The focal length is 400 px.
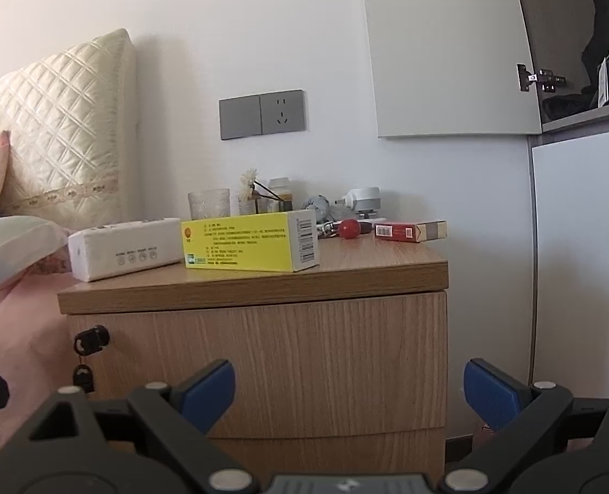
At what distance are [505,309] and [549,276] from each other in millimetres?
130

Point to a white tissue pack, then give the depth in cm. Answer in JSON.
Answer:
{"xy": [124, 256], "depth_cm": 43.9}

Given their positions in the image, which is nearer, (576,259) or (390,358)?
(390,358)

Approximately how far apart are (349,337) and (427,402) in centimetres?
10.1

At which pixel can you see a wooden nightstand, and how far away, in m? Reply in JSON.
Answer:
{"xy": [311, 361], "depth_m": 0.355}

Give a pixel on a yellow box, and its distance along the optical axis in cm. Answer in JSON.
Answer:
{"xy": [248, 248], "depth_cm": 37.4}

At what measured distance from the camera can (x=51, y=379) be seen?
0.41 m

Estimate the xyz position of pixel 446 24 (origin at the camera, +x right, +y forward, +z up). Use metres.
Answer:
(0.275, 0.694, 0.458)

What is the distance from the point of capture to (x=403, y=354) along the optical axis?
0.34 metres

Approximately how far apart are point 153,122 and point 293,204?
0.35m

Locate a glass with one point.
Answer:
(209,204)

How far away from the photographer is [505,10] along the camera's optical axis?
0.67 m

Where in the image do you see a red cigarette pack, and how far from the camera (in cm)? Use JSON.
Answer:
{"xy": [408, 232], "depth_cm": 46.3}

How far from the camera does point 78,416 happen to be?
0.237 feet

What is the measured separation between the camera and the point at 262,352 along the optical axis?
1.178 feet

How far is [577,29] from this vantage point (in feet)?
2.14

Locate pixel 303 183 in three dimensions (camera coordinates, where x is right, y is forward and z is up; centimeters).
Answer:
(-0.4, 78.8, 12.5)

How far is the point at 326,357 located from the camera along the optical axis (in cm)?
35.3

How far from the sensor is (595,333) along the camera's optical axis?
53.6cm

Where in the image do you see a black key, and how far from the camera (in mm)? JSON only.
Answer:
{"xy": [91, 342], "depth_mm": 360}

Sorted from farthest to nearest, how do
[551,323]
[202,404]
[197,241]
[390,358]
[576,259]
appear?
[551,323], [576,259], [197,241], [390,358], [202,404]

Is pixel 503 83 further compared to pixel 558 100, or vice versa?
pixel 503 83

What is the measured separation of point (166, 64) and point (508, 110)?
2.364ft
